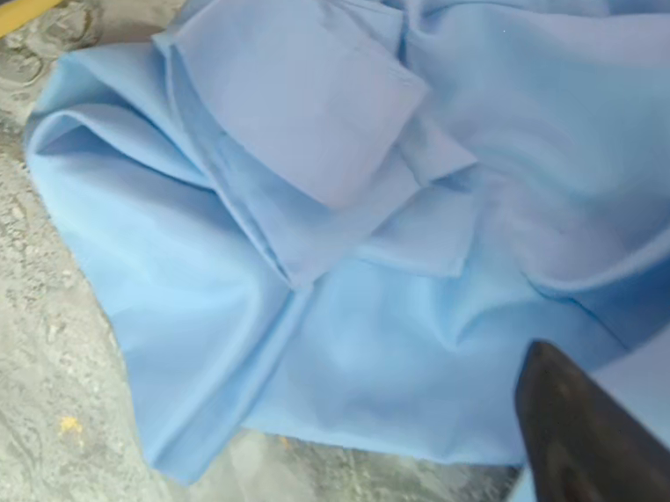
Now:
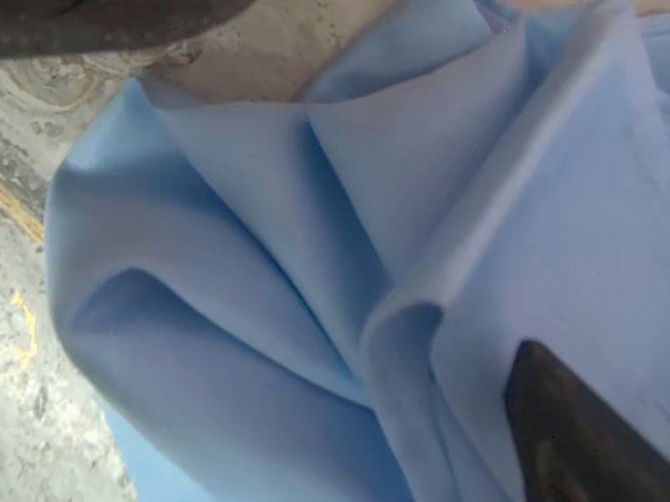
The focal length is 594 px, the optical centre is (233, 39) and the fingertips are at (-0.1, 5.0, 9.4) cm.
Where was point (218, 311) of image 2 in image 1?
[113, 137]
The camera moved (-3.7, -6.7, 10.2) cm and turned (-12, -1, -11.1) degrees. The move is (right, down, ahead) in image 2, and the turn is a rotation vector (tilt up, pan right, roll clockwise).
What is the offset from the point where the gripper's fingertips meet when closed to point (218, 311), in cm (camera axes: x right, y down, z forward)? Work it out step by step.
Match in image 1: (113, 137)
Lens distortion: small
Corrected for the turn = (113, 137) rotated by (12, 1, 11.1) degrees = (120, -11)
Parallax in y = -11 - 311 = -322 px
Pixels from centre = -11 - 39 = -50 px
Depth = (focal length · move down - pixels from centre · move ahead) / parallax = (594 · (-6.7) - (-50) · 10.2) / (-322) = (-3979.8 - (-510)) / (-322) = -3469.8 / (-322) = 10.8 cm
Right of the camera ≈ -0.3 cm
Down from the camera ≈ 4.6 cm
Offset = (right, down, depth) - fingertips = (-0.3, 4.6, 10.8) - (-0.1, 5.0, 9.4) = (-0.2, -0.4, 1.4) cm
Between the fingers? maybe
